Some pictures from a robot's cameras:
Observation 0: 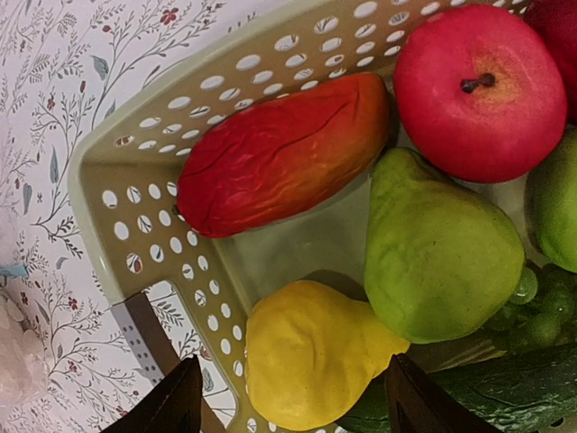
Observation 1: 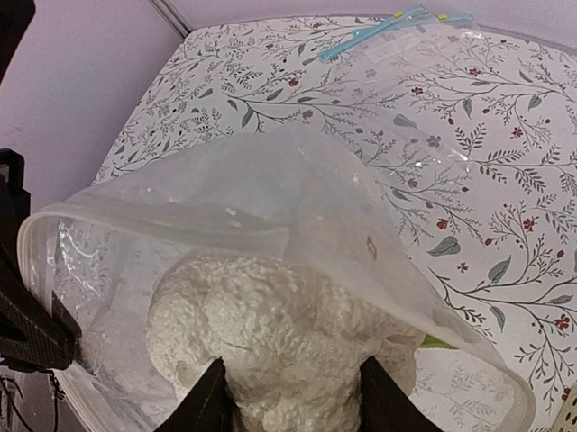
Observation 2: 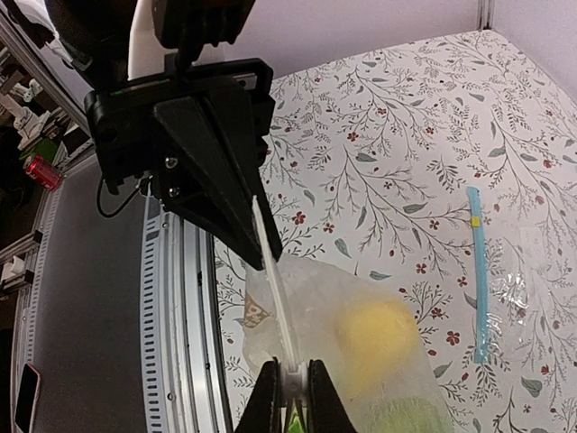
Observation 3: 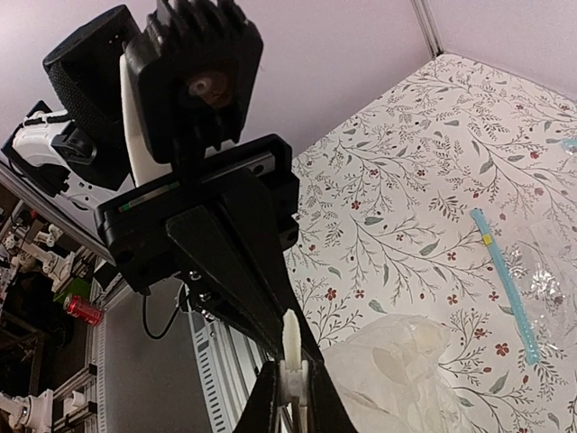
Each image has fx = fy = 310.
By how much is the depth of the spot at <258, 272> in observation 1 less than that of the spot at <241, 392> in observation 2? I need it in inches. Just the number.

9.6

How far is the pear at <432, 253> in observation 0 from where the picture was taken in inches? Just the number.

3.9

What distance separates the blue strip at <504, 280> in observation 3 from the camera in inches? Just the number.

12.5

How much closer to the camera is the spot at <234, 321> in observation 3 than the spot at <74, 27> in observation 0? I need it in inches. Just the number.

2.2

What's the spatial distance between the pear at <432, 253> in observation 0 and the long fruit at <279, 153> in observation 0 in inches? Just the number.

2.7

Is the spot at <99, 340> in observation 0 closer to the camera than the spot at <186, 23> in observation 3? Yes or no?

no

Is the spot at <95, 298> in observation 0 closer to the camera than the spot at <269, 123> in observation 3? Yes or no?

yes

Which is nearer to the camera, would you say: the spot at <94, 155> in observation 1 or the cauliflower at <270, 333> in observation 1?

cauliflower at <270, 333> in observation 1

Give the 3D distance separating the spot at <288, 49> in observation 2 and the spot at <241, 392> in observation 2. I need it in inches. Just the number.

25.1

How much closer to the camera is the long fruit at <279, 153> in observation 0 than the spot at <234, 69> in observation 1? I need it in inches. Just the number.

15.5

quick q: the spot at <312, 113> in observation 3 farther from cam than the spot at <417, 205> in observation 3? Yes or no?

yes

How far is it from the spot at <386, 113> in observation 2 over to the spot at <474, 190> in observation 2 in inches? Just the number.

7.9

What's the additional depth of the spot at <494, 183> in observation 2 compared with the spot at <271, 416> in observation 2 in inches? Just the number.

12.0

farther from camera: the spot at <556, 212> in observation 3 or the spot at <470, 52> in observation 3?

spot at <470, 52> in observation 3

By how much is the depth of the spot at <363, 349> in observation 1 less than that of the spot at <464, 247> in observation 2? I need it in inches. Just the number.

10.1

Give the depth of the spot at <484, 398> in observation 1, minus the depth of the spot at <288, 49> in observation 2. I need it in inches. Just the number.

-15.5

